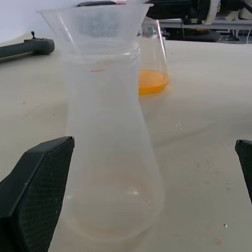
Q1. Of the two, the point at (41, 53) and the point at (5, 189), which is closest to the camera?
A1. the point at (5, 189)

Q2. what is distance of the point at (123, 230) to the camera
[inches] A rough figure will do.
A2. 7 inches

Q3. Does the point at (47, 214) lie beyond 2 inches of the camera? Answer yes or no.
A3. yes

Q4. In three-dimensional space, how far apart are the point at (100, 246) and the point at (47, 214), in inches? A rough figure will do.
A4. 4 inches

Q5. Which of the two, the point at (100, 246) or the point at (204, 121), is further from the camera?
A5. the point at (204, 121)

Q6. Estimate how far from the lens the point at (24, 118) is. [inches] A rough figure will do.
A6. 14 inches

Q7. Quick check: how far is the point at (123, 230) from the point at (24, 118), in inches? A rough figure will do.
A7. 10 inches

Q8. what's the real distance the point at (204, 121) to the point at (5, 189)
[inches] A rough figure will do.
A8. 11 inches

